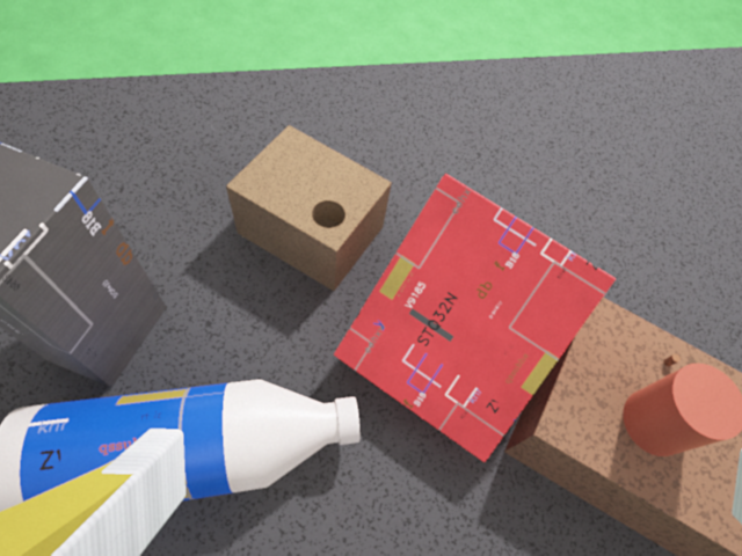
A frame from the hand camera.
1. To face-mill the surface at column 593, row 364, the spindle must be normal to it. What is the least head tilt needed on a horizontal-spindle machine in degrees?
About 90°
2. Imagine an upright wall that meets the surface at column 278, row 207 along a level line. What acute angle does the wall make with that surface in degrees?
About 89°
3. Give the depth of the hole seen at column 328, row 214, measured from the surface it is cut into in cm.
About 2.6 cm
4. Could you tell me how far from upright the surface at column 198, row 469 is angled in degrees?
About 50°
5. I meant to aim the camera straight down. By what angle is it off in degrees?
About 29°
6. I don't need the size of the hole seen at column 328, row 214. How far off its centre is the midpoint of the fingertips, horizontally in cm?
About 21.6 cm
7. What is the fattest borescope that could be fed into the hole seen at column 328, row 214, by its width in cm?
About 2.5 cm
